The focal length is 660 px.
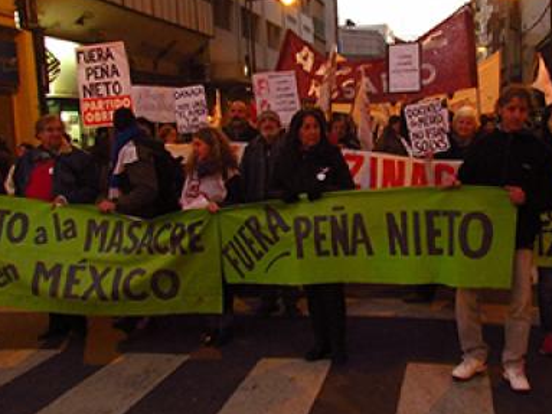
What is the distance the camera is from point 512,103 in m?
4.28

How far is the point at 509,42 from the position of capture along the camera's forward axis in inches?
1970

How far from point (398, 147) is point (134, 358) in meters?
5.05

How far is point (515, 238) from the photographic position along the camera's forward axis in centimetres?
442

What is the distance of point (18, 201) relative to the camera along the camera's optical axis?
572 centimetres

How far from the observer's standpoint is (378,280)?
5.00 m

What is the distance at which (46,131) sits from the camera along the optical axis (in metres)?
5.95

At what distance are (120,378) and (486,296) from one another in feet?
12.1

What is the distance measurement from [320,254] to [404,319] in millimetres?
1394

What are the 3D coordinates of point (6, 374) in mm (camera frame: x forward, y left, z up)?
(5200, 2017, -1256)

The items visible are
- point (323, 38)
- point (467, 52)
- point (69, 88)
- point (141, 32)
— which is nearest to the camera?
point (467, 52)

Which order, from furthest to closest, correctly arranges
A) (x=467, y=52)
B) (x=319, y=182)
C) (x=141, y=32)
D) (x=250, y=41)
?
(x=250, y=41) → (x=141, y=32) → (x=467, y=52) → (x=319, y=182)

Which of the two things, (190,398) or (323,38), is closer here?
(190,398)

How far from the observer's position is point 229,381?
4.72 meters

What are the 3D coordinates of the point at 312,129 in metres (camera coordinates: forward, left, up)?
(5.05, -0.28, 0.60)

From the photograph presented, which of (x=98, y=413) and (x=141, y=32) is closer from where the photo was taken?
(x=98, y=413)

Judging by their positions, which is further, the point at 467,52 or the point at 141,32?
the point at 141,32

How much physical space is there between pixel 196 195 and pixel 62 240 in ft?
3.76

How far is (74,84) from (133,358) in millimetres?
14419

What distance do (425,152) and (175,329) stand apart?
360 cm

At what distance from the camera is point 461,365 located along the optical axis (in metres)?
4.50

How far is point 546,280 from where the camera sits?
16.3 feet

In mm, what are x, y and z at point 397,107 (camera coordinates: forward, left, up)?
(15704, -2921, 2399)
